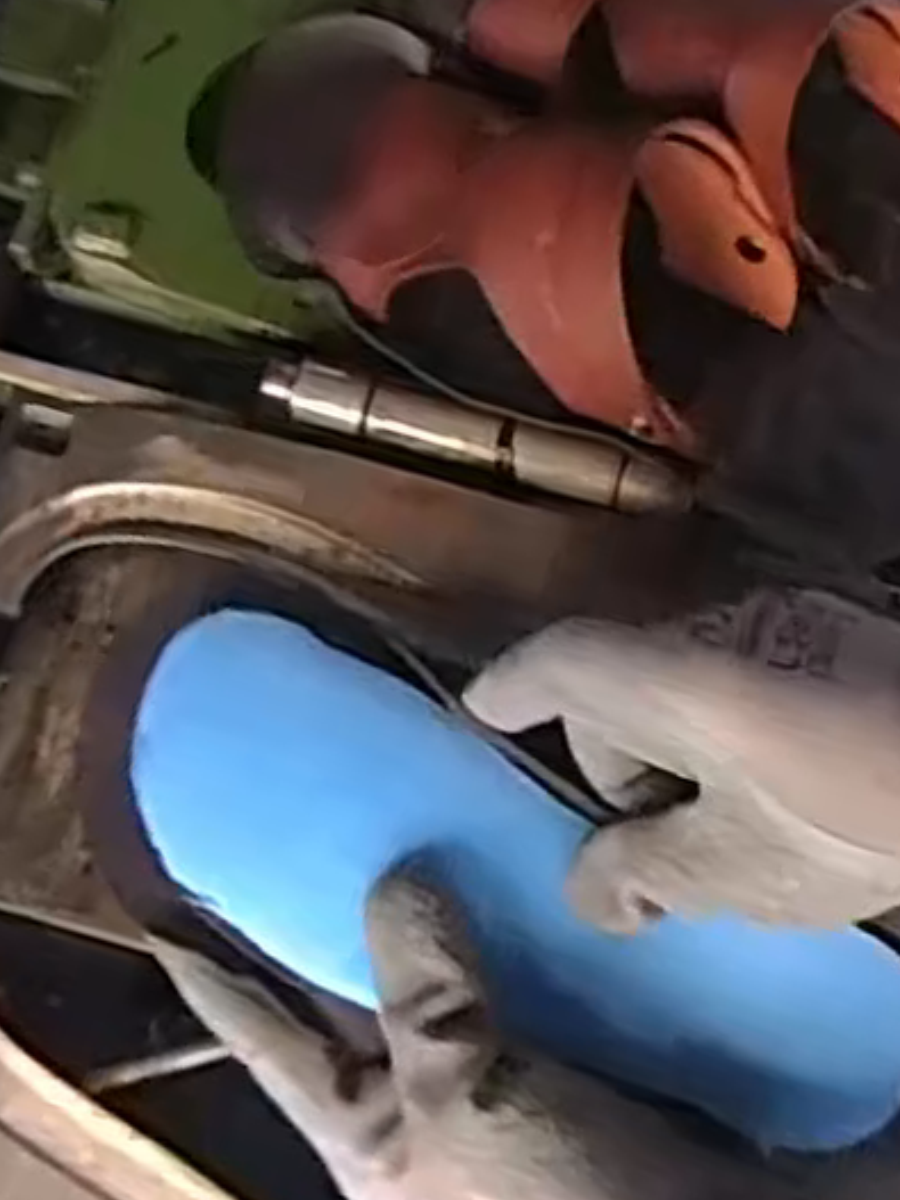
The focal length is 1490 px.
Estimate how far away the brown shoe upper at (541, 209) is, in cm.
48.9
